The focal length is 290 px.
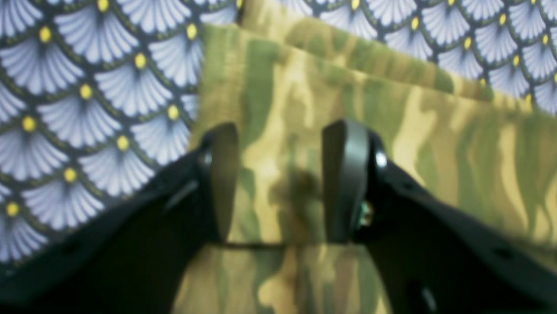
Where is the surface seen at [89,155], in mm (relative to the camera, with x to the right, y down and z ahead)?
(-93, -1, 142)

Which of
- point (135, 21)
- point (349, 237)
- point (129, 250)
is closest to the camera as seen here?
point (129, 250)

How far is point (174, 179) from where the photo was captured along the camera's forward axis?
0.278 feet

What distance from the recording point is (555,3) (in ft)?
0.601

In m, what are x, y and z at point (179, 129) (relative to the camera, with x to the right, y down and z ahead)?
(-0.051, -0.014, 0.148)

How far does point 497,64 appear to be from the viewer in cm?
18.0

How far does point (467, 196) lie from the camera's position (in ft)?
0.566

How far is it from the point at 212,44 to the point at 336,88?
0.224ft

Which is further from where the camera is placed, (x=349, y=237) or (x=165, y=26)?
(x=165, y=26)

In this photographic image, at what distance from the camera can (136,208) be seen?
7.2cm

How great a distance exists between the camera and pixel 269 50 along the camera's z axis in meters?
0.145

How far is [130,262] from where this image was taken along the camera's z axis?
0.065 metres

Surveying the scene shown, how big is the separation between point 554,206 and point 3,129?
0.325 m

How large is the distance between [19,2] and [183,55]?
0.074 meters

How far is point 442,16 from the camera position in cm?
16.9

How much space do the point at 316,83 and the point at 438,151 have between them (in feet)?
0.259

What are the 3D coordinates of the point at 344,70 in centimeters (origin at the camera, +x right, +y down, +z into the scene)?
(3.6, -4.7, 15.6)

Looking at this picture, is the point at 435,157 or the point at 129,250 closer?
the point at 129,250

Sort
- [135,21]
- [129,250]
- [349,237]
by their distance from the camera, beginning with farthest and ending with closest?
[135,21] → [349,237] → [129,250]

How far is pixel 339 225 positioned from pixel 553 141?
0.639 ft

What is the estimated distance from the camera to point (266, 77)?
5.80 inches

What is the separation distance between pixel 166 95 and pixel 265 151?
0.189ft

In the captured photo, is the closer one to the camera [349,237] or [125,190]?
[349,237]
